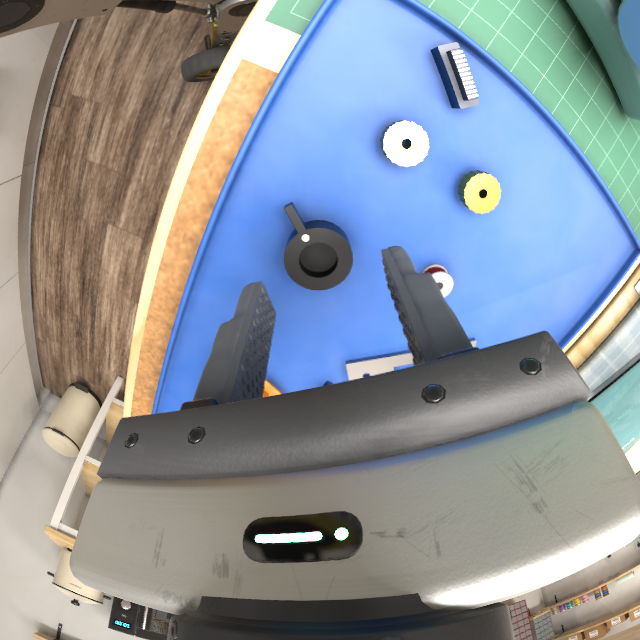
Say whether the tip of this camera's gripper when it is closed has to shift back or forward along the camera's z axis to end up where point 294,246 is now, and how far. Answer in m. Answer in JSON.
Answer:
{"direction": "forward", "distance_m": 0.026}

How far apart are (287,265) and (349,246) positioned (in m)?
0.037

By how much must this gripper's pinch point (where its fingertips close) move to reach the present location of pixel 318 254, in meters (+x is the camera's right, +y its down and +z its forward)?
(-0.004, -0.021, 0.038)

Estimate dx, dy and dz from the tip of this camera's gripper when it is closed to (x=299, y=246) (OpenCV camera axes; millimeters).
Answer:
(-14, -23, 27)

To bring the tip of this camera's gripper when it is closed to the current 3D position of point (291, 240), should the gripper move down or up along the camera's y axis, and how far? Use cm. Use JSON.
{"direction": "up", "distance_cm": 2.6}

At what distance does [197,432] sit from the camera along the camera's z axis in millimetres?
66

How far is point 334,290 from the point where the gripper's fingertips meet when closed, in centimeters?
6.2

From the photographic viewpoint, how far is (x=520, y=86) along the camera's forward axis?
12.6 cm

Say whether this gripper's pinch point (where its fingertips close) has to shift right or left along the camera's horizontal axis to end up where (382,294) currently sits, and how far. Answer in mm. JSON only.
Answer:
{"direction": "right", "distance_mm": 39}

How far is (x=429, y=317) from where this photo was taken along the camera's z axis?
0.094 meters

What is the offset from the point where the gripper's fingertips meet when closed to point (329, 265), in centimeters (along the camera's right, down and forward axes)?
(0.3, -1.5, 4.2)

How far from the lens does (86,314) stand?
49.31 inches

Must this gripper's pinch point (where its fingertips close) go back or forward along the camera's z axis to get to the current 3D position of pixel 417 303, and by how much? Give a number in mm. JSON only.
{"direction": "back", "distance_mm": 50}

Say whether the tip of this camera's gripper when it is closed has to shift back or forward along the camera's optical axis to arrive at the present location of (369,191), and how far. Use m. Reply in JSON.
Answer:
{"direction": "forward", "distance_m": 0.023}

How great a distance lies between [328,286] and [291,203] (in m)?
0.054

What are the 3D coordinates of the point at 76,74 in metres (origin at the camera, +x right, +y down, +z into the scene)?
(-0.832, -0.839, 0.674)

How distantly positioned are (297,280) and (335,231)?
0.121 ft

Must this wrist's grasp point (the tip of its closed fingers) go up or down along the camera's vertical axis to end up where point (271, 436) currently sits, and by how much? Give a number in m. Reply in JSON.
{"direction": "down", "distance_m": 0.040}

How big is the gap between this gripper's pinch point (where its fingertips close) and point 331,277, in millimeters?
39

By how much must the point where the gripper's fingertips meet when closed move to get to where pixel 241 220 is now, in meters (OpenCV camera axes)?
(-0.049, -0.041, 0.032)
